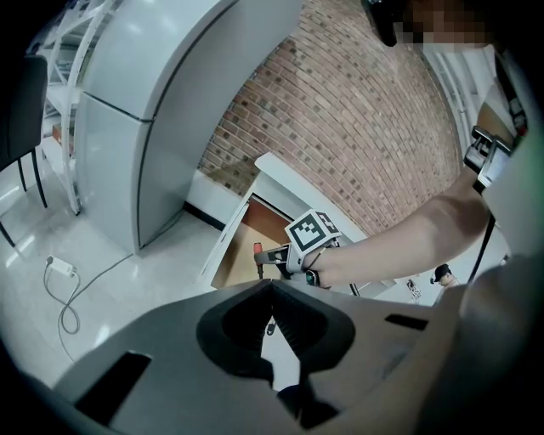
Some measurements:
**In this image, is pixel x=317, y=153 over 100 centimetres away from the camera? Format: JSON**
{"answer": false}

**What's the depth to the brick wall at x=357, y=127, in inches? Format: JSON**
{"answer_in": 26.4}

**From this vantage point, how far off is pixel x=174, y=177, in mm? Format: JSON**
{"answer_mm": 568}

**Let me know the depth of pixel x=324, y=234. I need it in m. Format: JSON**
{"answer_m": 0.207}

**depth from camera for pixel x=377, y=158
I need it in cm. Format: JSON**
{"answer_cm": 76.5}

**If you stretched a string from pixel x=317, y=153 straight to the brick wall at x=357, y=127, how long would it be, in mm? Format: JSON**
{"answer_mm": 351}

